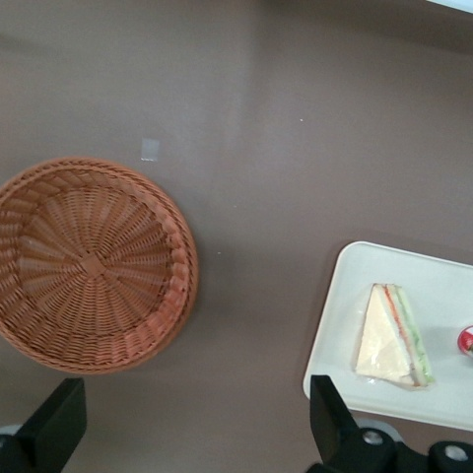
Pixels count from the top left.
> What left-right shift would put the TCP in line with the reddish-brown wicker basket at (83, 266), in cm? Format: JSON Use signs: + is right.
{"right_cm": -18.6}
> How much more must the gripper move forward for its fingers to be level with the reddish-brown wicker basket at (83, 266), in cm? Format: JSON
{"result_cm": 38.0}
